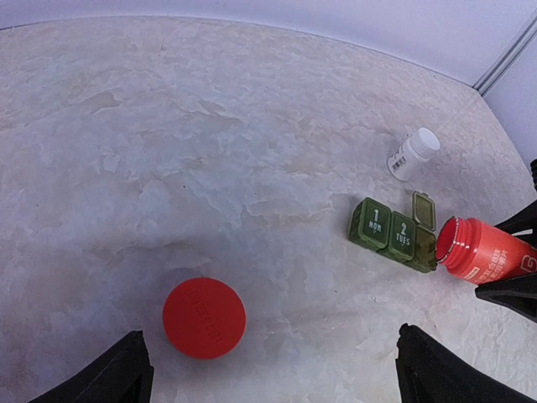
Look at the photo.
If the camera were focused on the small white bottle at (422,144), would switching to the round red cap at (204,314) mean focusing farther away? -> no
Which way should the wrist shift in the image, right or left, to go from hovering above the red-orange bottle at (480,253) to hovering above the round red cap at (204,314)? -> left
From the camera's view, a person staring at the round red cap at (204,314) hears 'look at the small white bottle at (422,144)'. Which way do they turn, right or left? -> right
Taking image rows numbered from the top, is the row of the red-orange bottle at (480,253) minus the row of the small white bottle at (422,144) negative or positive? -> positive
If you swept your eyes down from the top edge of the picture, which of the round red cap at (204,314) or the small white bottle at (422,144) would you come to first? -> the small white bottle
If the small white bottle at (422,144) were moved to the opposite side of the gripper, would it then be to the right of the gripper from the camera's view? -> no
